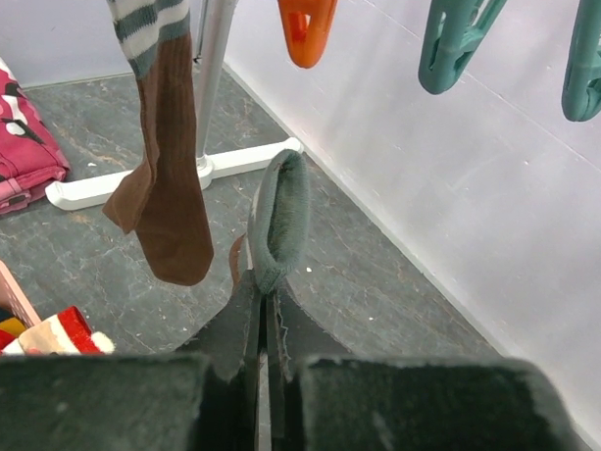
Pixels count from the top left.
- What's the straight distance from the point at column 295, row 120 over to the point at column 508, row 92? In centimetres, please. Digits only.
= 35
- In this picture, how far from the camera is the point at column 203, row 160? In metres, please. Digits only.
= 0.57
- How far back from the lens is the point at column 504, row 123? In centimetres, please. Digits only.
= 50
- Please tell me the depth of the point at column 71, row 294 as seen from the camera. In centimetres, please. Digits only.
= 43
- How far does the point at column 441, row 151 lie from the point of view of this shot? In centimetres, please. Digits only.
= 57
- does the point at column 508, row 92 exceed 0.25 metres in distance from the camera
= yes
